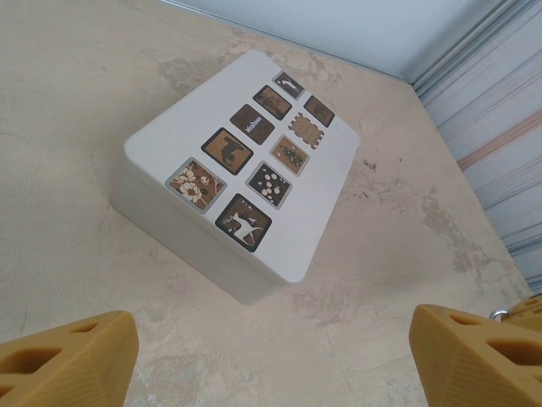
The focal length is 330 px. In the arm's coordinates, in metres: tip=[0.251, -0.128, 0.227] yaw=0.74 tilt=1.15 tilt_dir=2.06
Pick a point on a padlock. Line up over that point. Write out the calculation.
Padlock: pixel (527, 309)
Spot straight below the gripper: (129, 391)
Error right in the picture ~ 0.272 m
Error up in the picture ~ 0.060 m
Picture right, in the arm's axes = (cos(yaw), sin(yaw)) = (cos(0.74), sin(0.74)) = (0.738, 0.674)
Picture up, in the arm's axes = (-sin(yaw), cos(yaw)) = (-0.674, 0.738)
Move = error right * picture right + error up * picture up = 0.272 * (0.738, 0.674) + 0.060 * (-0.674, 0.738) = (0.160, 0.228) m
Target = tip + move = (0.251, -0.128) + (0.160, 0.228) = (0.411, 0.100) m
Length of the move = sqrt(0.160**2 + 0.228**2) = 0.279 m
Lined up before moving (within 0.02 m)? 0.279 >= 0.02, so no
